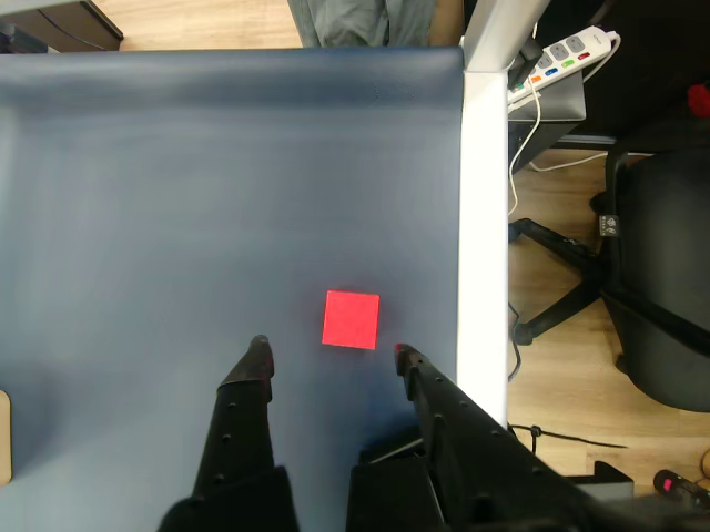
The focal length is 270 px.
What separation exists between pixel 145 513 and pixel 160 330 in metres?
0.151

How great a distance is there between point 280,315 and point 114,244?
0.552 ft

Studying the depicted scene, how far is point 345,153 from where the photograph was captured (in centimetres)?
23.3

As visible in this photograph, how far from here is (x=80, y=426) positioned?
0.774 ft

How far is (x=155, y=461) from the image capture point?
8.93 inches

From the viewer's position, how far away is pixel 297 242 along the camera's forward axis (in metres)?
0.232

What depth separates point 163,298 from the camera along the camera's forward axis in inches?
9.40

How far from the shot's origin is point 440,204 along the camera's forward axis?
22.2 centimetres

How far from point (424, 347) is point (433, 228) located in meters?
0.095

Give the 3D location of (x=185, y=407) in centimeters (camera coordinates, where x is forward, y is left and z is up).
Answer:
(22.8, 13.5, -11.8)

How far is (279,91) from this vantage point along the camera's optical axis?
0.237 m

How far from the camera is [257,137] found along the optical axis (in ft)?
0.794

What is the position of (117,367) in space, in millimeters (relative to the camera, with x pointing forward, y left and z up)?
(237, 201, -89)

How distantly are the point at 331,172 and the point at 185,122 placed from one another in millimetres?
144
